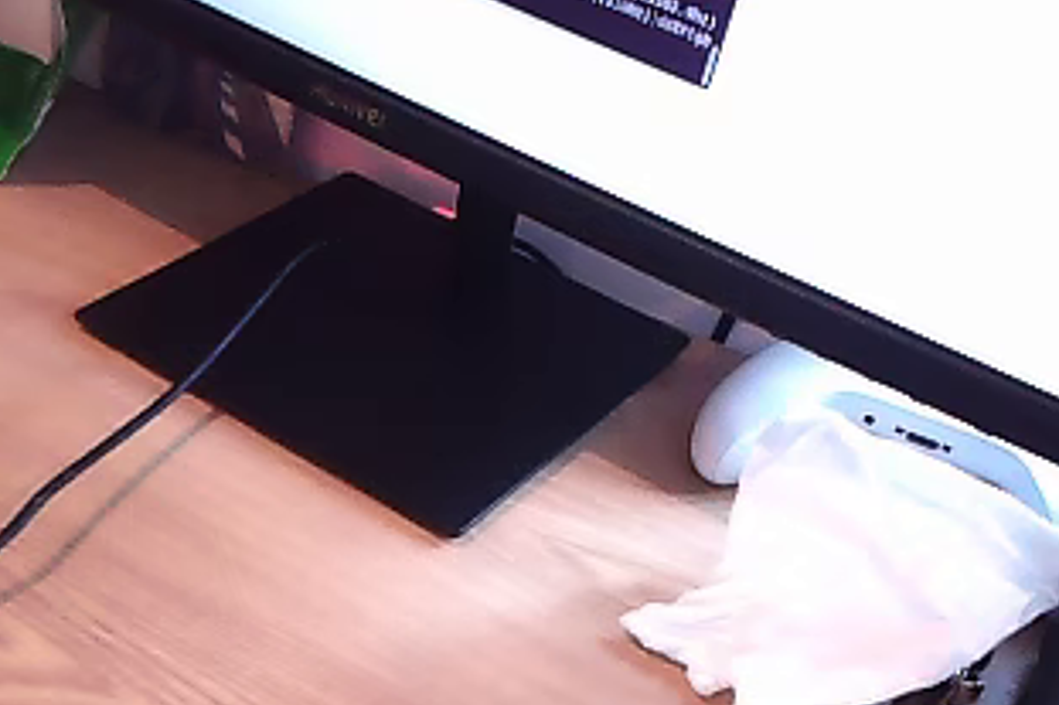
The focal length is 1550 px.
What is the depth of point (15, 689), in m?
0.457
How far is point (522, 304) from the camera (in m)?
0.653
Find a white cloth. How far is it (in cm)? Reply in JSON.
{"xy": [883, 570], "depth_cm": 49.5}
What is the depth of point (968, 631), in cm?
48.6
